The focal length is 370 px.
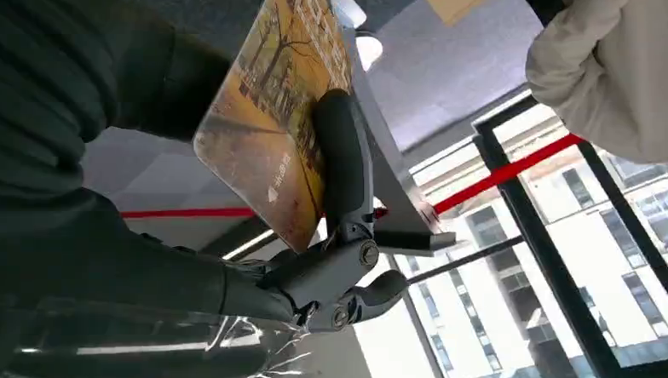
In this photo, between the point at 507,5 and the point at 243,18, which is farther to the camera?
the point at 507,5

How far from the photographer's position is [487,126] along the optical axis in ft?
10.81

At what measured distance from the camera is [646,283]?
2595mm

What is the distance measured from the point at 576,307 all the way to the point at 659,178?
3.691 ft

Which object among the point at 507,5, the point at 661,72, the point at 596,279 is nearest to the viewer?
the point at 661,72

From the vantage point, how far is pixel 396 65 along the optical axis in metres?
1.98

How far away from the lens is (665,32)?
0.67 meters

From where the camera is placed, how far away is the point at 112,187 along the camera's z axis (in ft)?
6.61

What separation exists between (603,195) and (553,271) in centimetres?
70.3

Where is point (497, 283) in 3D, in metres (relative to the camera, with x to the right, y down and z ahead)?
(1.483, 0.864, 3.316)

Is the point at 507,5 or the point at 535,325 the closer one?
the point at 507,5

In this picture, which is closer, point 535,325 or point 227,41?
point 227,41

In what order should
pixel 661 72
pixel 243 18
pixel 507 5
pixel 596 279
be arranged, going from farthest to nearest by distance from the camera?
pixel 596 279
pixel 507 5
pixel 243 18
pixel 661 72

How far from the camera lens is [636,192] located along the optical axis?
2.66m

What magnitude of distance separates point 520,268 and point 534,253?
297mm

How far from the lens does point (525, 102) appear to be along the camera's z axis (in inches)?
124.22

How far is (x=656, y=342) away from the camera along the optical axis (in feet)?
8.31

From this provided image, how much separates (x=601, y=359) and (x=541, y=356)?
464 mm

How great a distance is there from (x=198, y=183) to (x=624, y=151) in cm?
218.1

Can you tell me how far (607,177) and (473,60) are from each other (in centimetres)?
152.3

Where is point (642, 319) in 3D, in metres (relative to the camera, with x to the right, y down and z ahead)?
(2.218, 0.943, 2.591)

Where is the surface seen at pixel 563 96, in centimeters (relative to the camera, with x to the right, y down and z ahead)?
(56.5, -22.8, 88.8)

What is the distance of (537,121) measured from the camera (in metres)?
3.27
